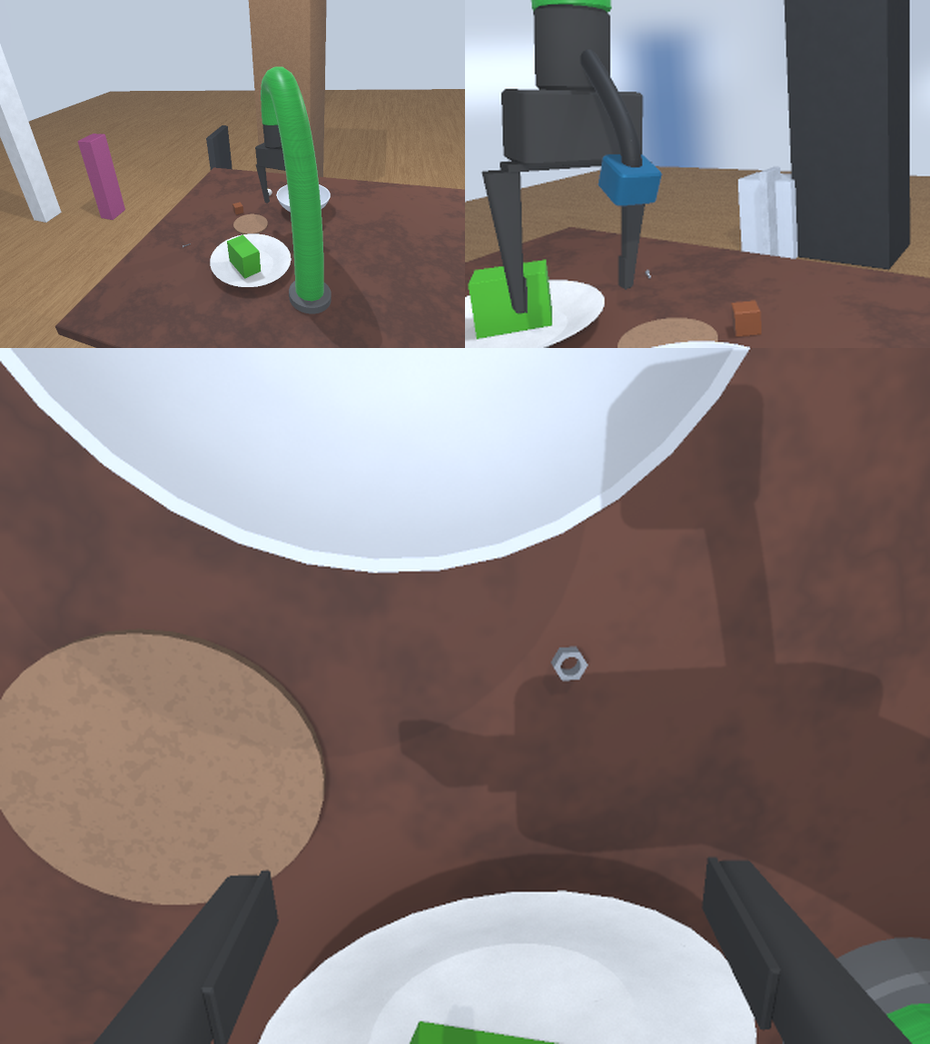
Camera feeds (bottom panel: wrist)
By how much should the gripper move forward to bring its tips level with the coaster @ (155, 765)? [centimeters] 7.4 centimeters.
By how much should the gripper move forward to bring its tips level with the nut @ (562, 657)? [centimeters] 8.3 centimeters.
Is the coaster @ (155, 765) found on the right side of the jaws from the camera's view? No.
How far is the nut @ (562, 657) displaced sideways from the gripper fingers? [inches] Right: 1.0 inches.
